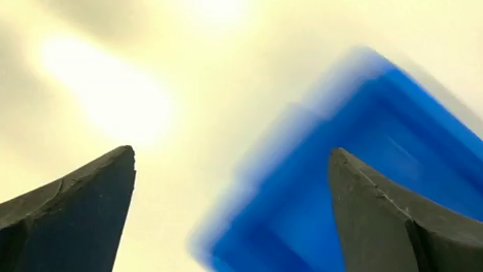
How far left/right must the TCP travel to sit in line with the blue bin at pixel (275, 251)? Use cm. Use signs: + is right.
3.4
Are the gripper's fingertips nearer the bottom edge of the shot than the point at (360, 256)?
no
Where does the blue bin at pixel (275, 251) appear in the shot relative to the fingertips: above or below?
below
